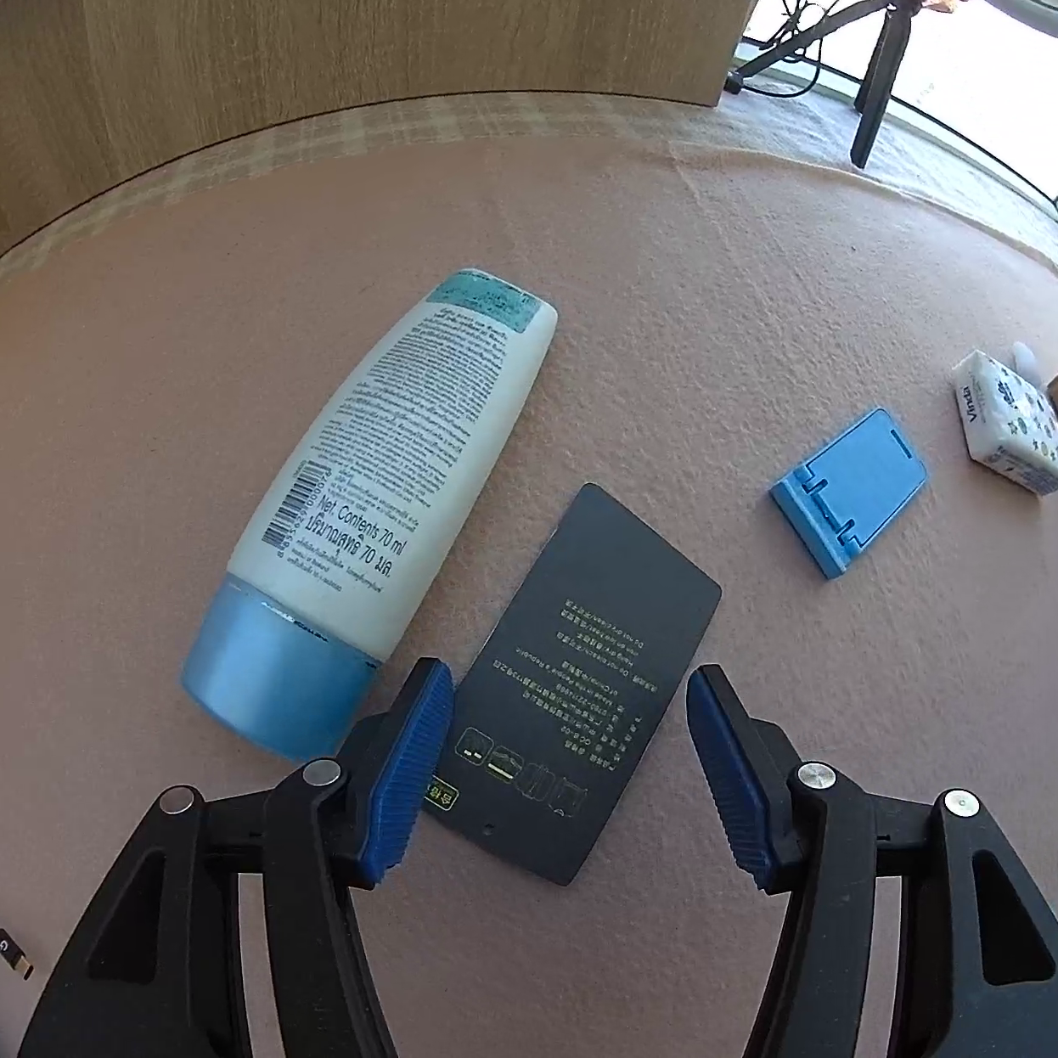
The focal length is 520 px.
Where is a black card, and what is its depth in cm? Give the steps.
Location: (577, 685)
Edges: (488, 638), (655, 732)
Size in the image = sqrt((655 - 488)**2 + (732 - 638)**2) = 192 px
True size ~ 5.0 cm
Distance = focal length * true size / size in the image = 520 * 5.0 / 192 = 13.5 cm
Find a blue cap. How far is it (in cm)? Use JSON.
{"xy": [282, 673], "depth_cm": 9.4}
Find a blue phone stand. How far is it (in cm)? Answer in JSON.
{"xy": [852, 491], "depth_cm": 16.1}
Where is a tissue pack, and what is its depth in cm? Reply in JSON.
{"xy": [1010, 420], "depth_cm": 17.1}
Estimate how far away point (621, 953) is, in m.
0.107
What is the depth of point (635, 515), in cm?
14.7
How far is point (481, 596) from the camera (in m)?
0.132
